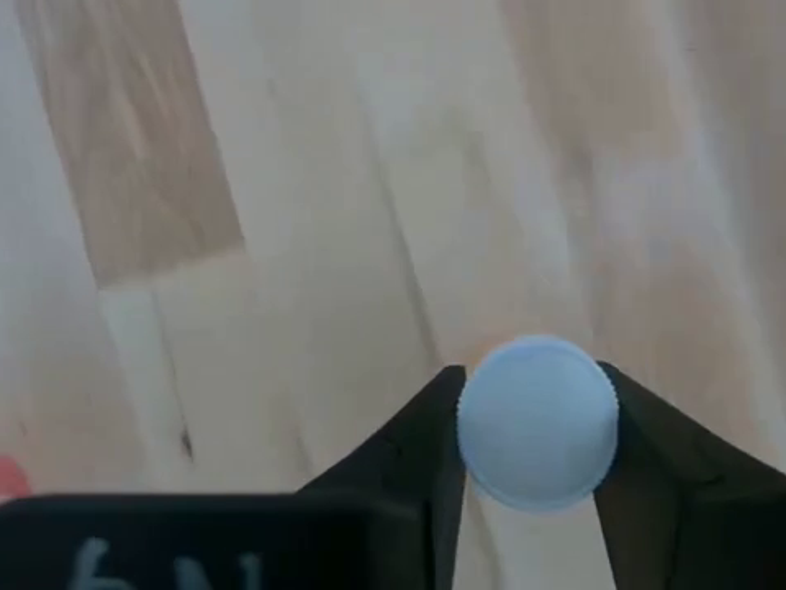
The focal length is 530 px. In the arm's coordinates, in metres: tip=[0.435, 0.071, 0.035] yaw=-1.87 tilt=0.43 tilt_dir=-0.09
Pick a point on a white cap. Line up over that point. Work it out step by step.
White cap: pixel (536, 402)
Spot straight below the gripper: (520, 388)
Error right in the picture ≈ 0.002 m
Error up in the picture ≈ 0.000 m
Picture right, in the arm's axes = (cos(yaw), sin(yaw)) = (cos(-1.87), sin(-1.87)) = (-0.295, -0.956)
Picture up, in the arm's axes = (-sin(yaw), cos(yaw)) = (0.956, -0.295)
Move = error right × picture right + error up × picture up = 0.002 × (-0.295, -0.956) + 0.000 × (0.956, -0.295) = (-0.001, -0.002) m
Goal = tip + move = (0.435, 0.071) + (-0.001, -0.002) = (0.434, 0.069) m
Length of the move = √((-0.001)² + (-0.002)²) = 0.002 m
Lined up before the move (within 0.02 m)? 0.002 < 0.02, so yes
